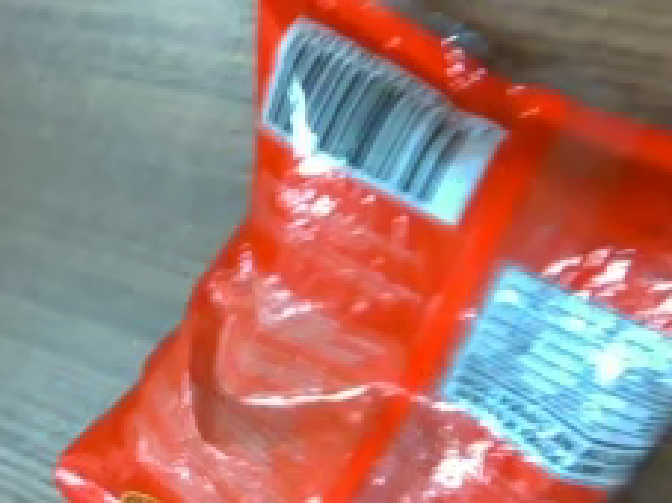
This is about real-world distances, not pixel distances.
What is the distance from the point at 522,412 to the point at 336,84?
0.216ft

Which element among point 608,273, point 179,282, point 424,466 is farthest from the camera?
point 179,282

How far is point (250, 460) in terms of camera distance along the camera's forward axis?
0.196 m

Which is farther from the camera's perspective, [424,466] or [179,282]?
[179,282]

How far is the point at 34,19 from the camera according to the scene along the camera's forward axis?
0.236 m

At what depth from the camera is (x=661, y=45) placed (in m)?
0.182

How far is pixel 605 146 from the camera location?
0.162 m

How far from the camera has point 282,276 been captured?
0.606 ft

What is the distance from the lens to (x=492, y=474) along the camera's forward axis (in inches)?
6.89

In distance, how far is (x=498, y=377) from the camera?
169 millimetres

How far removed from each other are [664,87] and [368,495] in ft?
0.307

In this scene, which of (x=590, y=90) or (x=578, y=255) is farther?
(x=590, y=90)

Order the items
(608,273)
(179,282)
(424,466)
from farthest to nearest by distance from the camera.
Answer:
(179,282)
(424,466)
(608,273)

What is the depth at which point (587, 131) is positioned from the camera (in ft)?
0.536

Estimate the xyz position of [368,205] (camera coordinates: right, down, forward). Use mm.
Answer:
(5, -8, 173)

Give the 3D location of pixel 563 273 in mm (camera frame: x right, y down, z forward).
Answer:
(36, 4, 162)

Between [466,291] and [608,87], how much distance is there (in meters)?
0.051

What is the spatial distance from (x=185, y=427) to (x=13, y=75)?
0.348 ft

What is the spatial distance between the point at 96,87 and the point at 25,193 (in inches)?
1.49

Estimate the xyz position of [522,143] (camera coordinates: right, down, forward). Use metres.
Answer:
(0.030, -0.018, 0.164)

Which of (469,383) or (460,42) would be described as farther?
(460,42)

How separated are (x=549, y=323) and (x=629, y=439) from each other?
24 millimetres

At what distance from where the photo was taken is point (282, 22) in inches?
7.00
